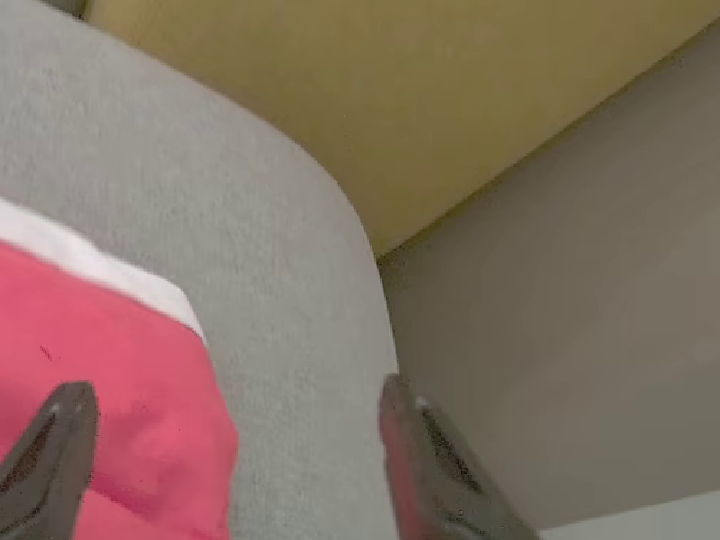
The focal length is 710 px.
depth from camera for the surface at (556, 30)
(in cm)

42.1 cm

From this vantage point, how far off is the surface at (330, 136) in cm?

46.6 cm

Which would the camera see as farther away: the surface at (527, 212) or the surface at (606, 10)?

the surface at (527, 212)

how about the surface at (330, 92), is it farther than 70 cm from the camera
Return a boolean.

false

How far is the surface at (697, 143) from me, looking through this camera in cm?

47.0 cm

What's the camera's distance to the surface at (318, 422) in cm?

27.7 cm

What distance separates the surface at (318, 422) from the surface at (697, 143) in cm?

31.6 cm

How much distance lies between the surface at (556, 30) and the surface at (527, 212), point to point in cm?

14.9 cm

